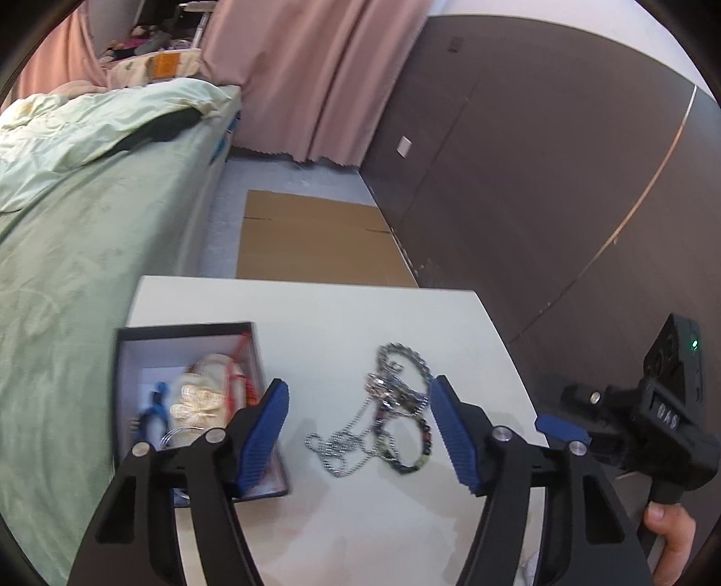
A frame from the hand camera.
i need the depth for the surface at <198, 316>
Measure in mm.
About 231 millimeters.
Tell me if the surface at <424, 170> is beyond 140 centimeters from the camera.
no
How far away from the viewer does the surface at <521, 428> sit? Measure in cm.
I'd say 27.1 centimeters.
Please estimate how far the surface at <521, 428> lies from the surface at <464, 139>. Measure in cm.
The distance is about 97.6 centimeters.
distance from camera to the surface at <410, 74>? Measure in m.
I'd say 1.086 meters.
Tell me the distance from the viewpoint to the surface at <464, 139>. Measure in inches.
32.9 inches from the camera.
